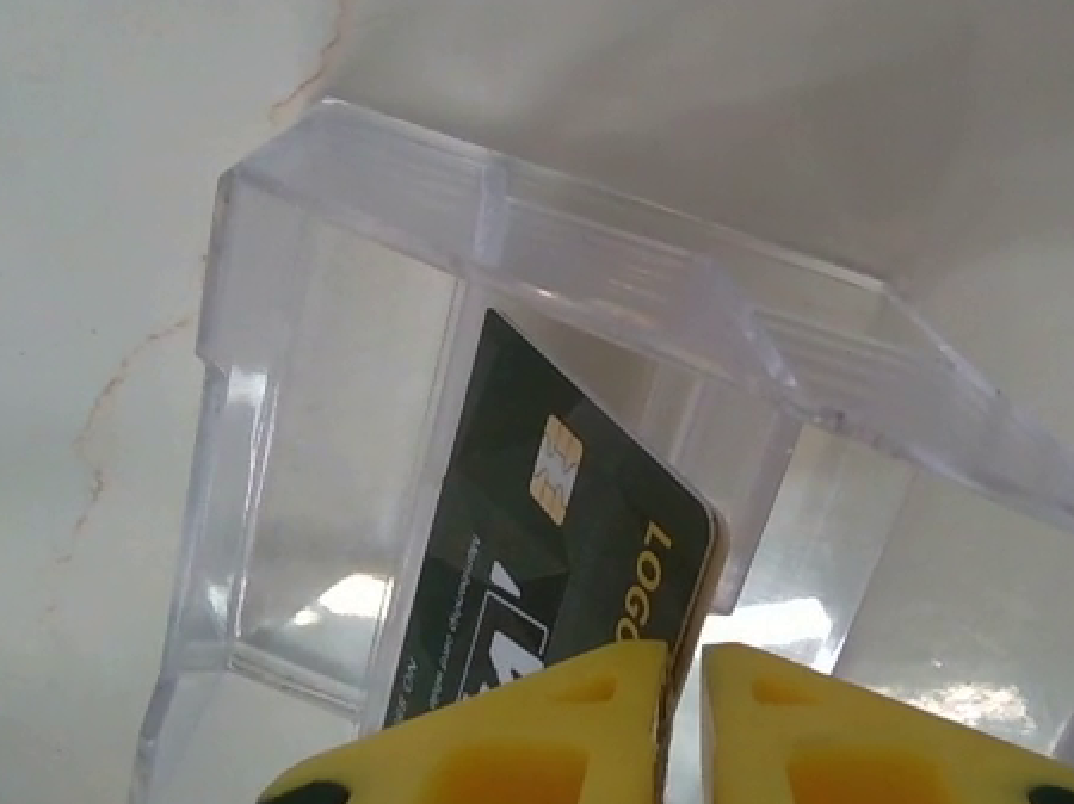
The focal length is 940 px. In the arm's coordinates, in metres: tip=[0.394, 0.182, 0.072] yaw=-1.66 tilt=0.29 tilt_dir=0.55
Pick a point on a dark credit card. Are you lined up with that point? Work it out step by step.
Dark credit card: pixel (571, 545)
Spot straight below the gripper: (745, 479)
Gap right in the picture ≈ -0.016 m
Gap up in the picture ≈ 0.008 m (as if seen from straight overhead; perspective puts the point's pixel below the landing spot)
Picture right, in the arm's axes = (cos(yaw), sin(yaw)) = (cos(-1.66), sin(-1.66)) = (-0.089, -0.996)
Picture up, in the arm's axes = (-sin(yaw), cos(yaw)) = (0.996, -0.089)
Move = gap right × picture right + gap up × picture up = -0.016 × (-0.089, -0.996) + 0.008 × (0.996, -0.089) = (0.009, 0.015) m
Goal = tip + move = (0.394, 0.182) + (0.009, 0.015) = (0.403, 0.197) m
Length of the move = √(0.009² + 0.015²) = 0.017 m
Lined up (within 0.02 m)? 0.017 < 0.02, so yes
